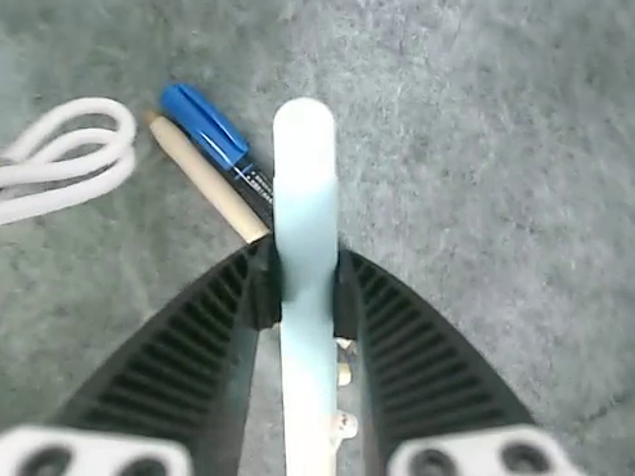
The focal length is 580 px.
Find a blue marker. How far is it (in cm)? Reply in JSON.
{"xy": [187, 108], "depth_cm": 23.9}
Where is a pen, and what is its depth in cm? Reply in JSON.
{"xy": [175, 144], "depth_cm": 24.3}
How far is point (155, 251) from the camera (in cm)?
25.5
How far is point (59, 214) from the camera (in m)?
0.254
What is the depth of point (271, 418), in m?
0.266
